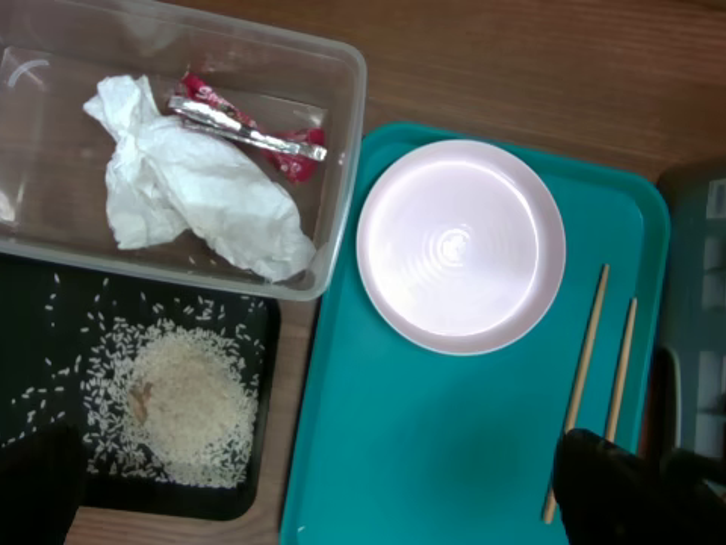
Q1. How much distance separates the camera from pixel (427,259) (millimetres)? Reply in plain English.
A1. Roughly 447 millimetres.

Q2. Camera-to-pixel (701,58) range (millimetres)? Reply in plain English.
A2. It's 509 millimetres away.

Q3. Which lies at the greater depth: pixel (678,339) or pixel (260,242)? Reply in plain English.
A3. Farther: pixel (678,339)

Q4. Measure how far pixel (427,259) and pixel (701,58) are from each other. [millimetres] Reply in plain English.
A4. The distance is about 346 millimetres.

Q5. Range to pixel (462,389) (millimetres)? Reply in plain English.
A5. 451 millimetres or so.

